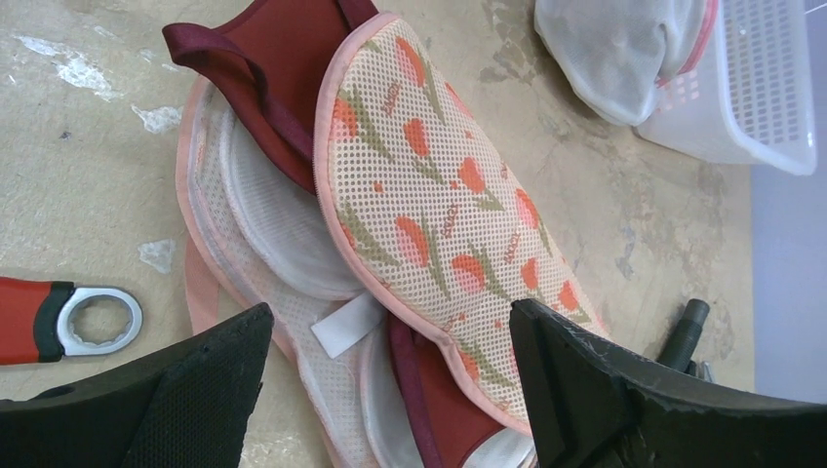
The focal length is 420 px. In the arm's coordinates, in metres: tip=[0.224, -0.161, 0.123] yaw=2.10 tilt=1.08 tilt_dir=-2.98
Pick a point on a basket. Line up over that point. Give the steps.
Basket: pixel (698, 117)
Spot straight below the gripper: (304, 303)
Gap right in the image ~ 0.346 m
Gap up in the image ~ 0.172 m
Image right, in the arm's axes = (cos(yaw), sin(yaw)) = (cos(2.10), sin(2.10)) = (-0.505, 0.863)
Image up, in the arm's axes = (-sin(yaw), cos(yaw)) = (-0.863, -0.505)
Move = gap right * image right + gap up * image up = 0.346 * (-0.505, 0.863) + 0.172 * (-0.863, -0.505) = (-0.323, 0.212) m
New position = tip + move = (0.224, -0.161) + (-0.323, 0.212) = (-0.099, 0.051) m
Distance to move = sqrt((-0.323)**2 + 0.212**2) = 0.386 m
Already lined up (within 0.02 m)? 0.386 >= 0.02, so no
